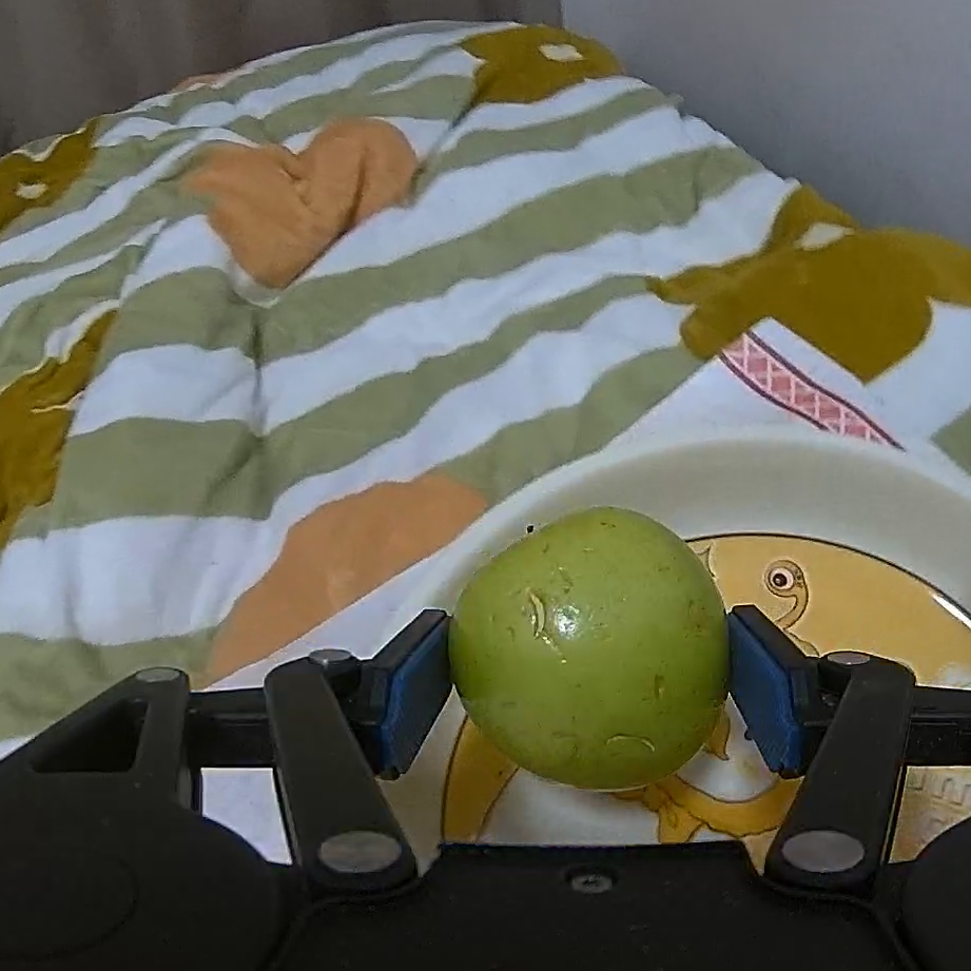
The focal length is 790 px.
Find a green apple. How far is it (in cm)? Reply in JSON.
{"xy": [588, 637], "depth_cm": 12.5}
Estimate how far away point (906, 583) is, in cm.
21.6
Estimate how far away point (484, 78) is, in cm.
81.7
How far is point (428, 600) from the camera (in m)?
0.183
